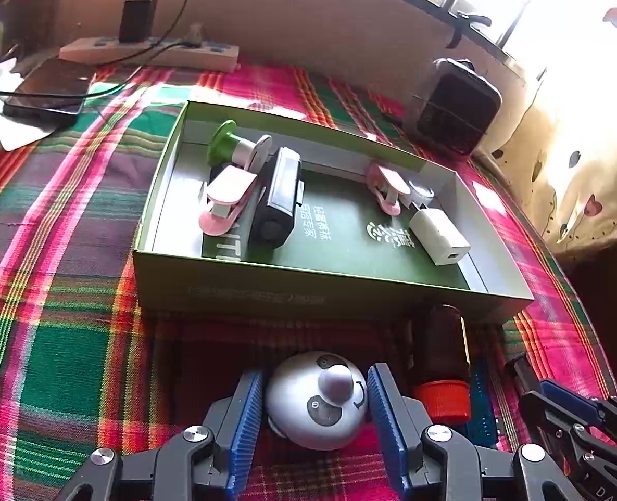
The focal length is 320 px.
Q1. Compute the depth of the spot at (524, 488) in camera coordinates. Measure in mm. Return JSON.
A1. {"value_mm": 45}

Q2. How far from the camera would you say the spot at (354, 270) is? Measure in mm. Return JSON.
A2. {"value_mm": 187}

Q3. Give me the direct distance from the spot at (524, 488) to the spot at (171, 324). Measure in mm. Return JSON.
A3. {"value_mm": 138}

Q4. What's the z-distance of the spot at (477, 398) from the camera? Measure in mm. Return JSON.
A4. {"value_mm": 139}

